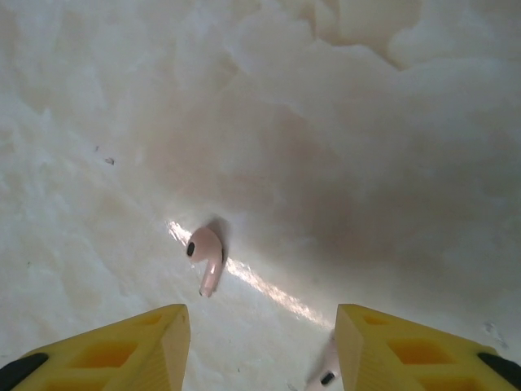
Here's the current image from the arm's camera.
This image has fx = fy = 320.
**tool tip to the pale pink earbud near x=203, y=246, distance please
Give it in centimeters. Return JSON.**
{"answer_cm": 5.1}

